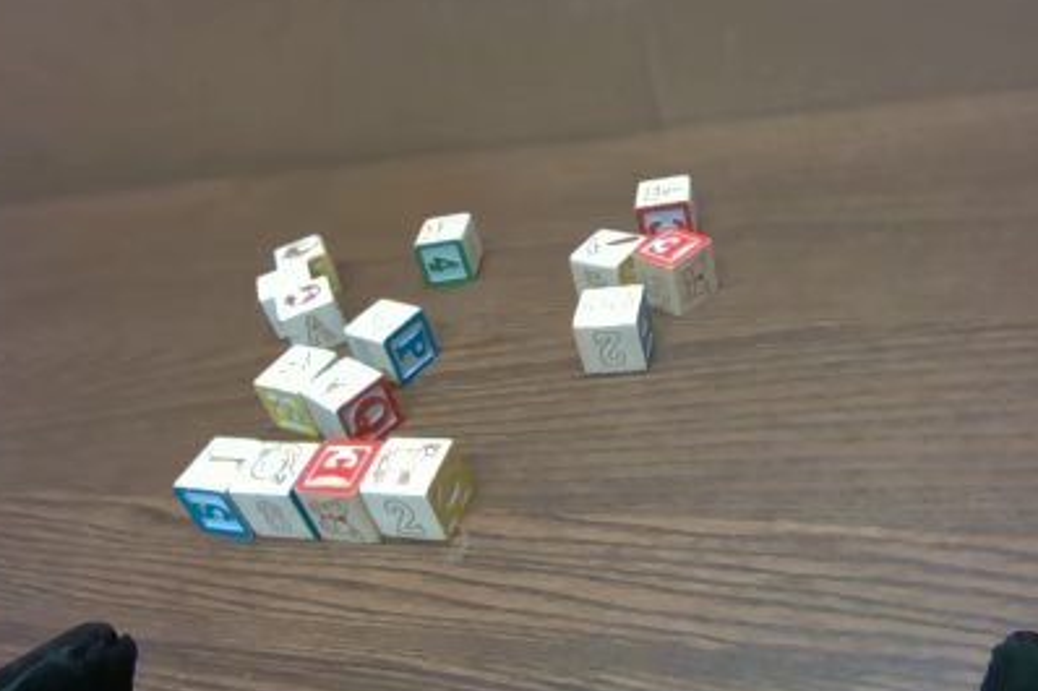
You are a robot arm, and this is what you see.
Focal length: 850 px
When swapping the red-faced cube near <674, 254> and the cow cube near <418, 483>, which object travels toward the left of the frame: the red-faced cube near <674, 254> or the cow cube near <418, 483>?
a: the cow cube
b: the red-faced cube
b
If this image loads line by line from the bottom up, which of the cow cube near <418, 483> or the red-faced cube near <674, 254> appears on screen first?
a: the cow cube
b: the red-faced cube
a
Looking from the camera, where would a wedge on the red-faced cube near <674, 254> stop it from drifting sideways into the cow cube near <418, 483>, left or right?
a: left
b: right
a
